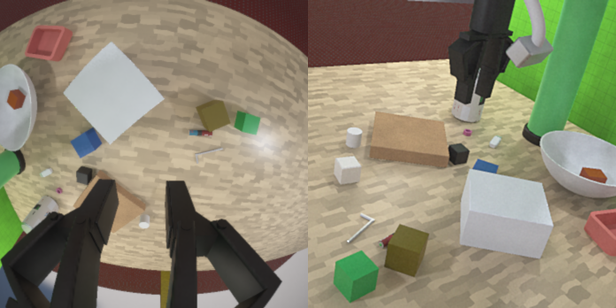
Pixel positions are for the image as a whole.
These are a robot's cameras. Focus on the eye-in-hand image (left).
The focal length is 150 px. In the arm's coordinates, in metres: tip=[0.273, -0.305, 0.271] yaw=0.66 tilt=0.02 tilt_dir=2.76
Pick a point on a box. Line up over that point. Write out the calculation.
Box: at (112, 93)
Spot straight below the gripper: (153, 125)
Error right in the image: about -0.055 m
Error up in the image: about 0.059 m
Image right, in the arm's axes = (cos(yaw), sin(yaw)) = (cos(0.66), sin(0.66)) = (0.790, 0.613)
Image up, in the arm's axes = (-sin(yaw), cos(yaw)) = (-0.613, 0.790)
Move = error right * image right + error up * image up = -0.055 * (0.790, 0.613) + 0.059 * (-0.613, 0.790) = (-0.080, 0.013) m
New position = tip + move = (0.273, -0.305) + (-0.080, 0.013) = (0.193, -0.292) m
Distance to move = sqrt((-0.080)^2 + 0.013^2) = 0.081 m
Lined up before moving (within 0.02 m)? 0.081 >= 0.02, so no
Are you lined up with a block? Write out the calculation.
Block: at (213, 115)
Spot straight below the gripper: (153, 125)
Error right in the image: about 0.095 m
Error up in the image: about 0.029 m
Image right, in the arm's axes = (cos(yaw), sin(yaw)) = (cos(0.66), sin(0.66)) = (0.790, 0.613)
Image up, in the arm's axes = (-sin(yaw), cos(yaw)) = (-0.613, 0.790)
Move = error right * image right + error up * image up = 0.095 * (0.790, 0.613) + 0.029 * (-0.613, 0.790) = (0.057, 0.081) m
New position = tip + move = (0.273, -0.305) + (0.057, 0.081) = (0.330, -0.224) m
Distance to move = sqrt(0.057^2 + 0.081^2) = 0.099 m
Lined up (within 0.02 m)? 0.099 >= 0.02, so no
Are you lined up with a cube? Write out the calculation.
Cube: at (86, 143)
Spot straight below the gripper: (153, 125)
Error right in the image: about -0.117 m
Error up in the image: about -0.020 m
Image right, in the arm's axes = (cos(yaw), sin(yaw)) = (cos(0.66), sin(0.66)) = (0.790, 0.613)
Image up, in the arm's axes = (-sin(yaw), cos(yaw)) = (-0.613, 0.790)
Move = error right * image right + error up * image up = -0.117 * (0.790, 0.613) + (-0.020) * (-0.613, 0.790) = (-0.080, -0.088) m
New position = tip + move = (0.273, -0.305) + (-0.080, -0.088) = (0.193, -0.393) m
Distance to move = sqrt((-0.080)^2 + (-0.088)^2) = 0.119 m
Lined up (within 0.02 m)? 0.119 >= 0.02, so no
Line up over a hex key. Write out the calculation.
Hex key: at (204, 152)
Spot straight below the gripper: (153, 125)
Error right in the image: about 0.100 m
Error up in the image: about -0.049 m
Image right, in the arm's axes = (cos(yaw), sin(yaw)) = (cos(0.66), sin(0.66)) = (0.790, 0.613)
Image up, in the arm's axes = (-sin(yaw), cos(yaw)) = (-0.613, 0.790)
Move = error right * image right + error up * image up = 0.100 * (0.790, 0.613) + (-0.049) * (-0.613, 0.790) = (0.109, 0.023) m
New position = tip + move = (0.273, -0.305) + (0.109, 0.023) = (0.382, -0.282) m
Distance to move = sqrt(0.109^2 + 0.023^2) = 0.111 m
Lined up before moving (within 0.02 m)? 0.111 >= 0.02, so no
